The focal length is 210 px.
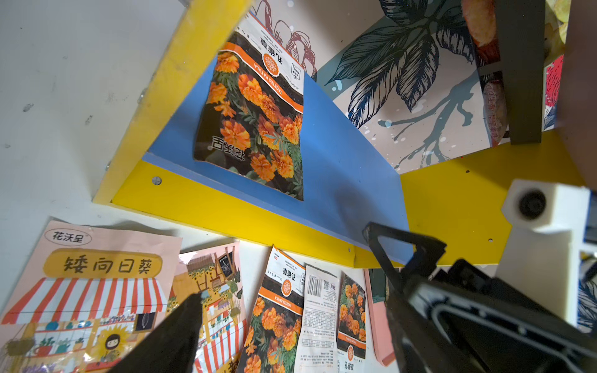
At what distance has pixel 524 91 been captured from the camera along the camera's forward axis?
28.3cm

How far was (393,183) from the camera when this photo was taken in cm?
45.9

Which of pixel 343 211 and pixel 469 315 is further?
pixel 343 211

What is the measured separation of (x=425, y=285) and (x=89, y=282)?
0.862ft

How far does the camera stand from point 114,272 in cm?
19.6

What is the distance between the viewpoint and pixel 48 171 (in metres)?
0.188

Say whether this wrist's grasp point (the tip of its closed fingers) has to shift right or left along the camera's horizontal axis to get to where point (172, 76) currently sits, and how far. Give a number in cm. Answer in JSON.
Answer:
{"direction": "left", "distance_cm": 4.4}

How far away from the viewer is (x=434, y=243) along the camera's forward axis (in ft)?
0.656

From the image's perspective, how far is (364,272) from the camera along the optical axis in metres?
0.553

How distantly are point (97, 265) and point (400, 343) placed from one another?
0.248 metres

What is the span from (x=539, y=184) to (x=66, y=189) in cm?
38.3

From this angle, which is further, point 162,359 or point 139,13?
point 139,13

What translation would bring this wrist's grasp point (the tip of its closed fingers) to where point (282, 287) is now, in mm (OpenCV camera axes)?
(-20, 108, 242)

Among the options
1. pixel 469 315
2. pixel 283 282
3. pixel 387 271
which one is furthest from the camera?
pixel 283 282

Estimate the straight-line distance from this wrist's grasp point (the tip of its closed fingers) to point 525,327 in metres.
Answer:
0.108

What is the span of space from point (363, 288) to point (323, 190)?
39.9 centimetres

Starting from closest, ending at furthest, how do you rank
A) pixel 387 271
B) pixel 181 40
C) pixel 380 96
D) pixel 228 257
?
1. pixel 181 40
2. pixel 387 271
3. pixel 228 257
4. pixel 380 96

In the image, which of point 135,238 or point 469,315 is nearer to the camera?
point 469,315

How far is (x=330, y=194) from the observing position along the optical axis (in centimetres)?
25.3

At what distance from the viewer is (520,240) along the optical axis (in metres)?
0.149

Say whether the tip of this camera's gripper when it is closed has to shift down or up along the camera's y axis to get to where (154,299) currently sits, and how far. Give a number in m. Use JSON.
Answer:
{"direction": "down", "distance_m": 0.063}

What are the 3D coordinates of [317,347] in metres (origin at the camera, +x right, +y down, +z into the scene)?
(0.041, 0.270, 0.366)

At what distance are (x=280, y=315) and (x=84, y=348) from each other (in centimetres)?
22.5

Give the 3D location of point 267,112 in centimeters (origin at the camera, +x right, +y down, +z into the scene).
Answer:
(-2.7, -6.3, 20.4)

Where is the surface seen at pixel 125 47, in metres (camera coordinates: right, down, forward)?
(-0.213, -0.159, 0.264)

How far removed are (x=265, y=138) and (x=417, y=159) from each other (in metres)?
0.692

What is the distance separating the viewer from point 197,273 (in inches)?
10.01
